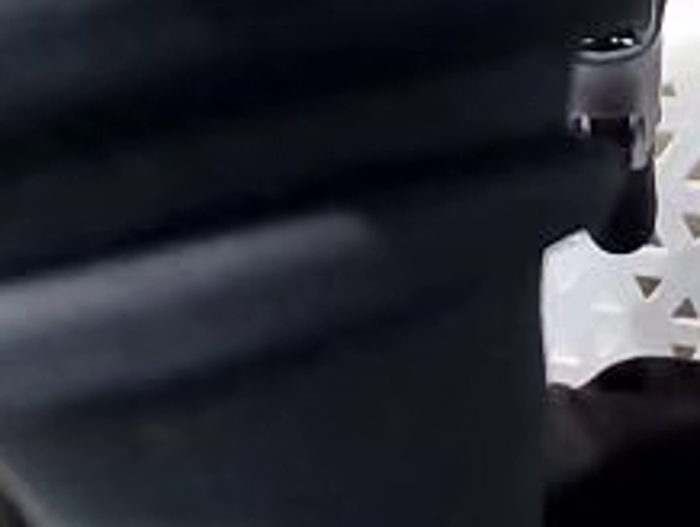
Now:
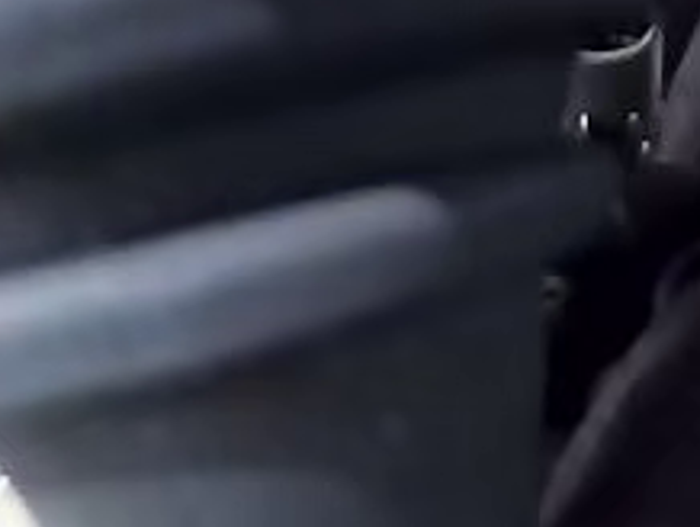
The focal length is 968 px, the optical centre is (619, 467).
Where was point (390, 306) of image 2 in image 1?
on the gripper
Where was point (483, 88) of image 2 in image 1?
on the gripper
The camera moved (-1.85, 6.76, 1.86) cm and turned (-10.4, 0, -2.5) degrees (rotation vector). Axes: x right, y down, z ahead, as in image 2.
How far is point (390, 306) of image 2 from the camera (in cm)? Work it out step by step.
Same point in image 1: it moves with the camera, so can't triangulate
Depth by eye ≈ 5.2 cm
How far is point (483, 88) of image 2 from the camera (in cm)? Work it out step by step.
Same point in image 1: it moves with the camera, so can't triangulate
Depth by eye ≈ 5.2 cm
